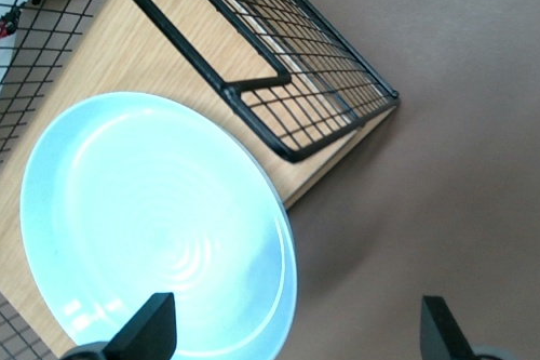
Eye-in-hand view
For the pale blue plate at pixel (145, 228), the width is 7 inches.
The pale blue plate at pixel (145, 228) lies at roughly 10 inches from the camera.
